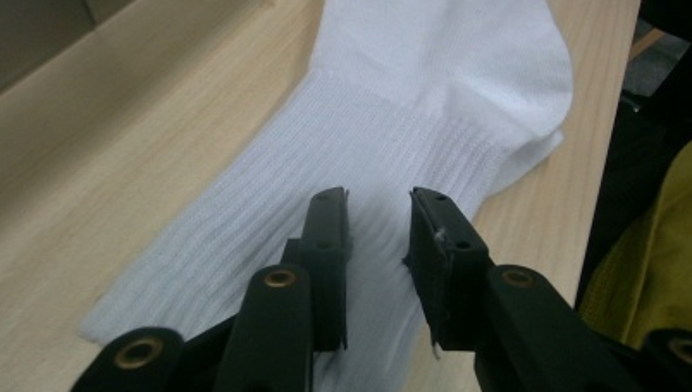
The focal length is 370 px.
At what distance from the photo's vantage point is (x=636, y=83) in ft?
3.915

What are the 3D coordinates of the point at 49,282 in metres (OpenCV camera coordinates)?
(-0.078, 0.023, 0.095)

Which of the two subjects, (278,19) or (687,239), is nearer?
(278,19)

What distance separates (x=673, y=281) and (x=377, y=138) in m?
0.163

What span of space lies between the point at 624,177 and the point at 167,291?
23.5cm

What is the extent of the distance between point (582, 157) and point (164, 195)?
157 mm

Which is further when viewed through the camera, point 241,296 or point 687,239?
point 687,239

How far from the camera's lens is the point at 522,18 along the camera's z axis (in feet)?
0.551

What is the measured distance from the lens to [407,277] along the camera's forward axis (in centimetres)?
9.7

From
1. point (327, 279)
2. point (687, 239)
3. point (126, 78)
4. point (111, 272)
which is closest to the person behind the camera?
point (327, 279)

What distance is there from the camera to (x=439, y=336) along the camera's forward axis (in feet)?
0.250

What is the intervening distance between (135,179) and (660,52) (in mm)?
1711

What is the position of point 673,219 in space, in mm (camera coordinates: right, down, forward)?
(171, 12, 196)

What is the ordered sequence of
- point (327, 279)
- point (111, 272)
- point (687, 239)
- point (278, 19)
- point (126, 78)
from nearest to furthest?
1. point (327, 279)
2. point (111, 272)
3. point (126, 78)
4. point (278, 19)
5. point (687, 239)

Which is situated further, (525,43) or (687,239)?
(687,239)

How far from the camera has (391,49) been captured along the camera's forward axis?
0.458 feet

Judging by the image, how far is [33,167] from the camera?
0.346 feet

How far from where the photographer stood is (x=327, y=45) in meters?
0.134

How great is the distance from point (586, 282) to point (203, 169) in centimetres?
18.8

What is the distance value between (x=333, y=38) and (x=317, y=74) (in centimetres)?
1.7

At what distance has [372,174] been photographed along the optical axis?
110 mm

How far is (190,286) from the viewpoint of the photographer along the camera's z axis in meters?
0.086

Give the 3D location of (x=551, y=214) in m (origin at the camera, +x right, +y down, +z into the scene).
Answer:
(0.075, 0.007, 0.137)
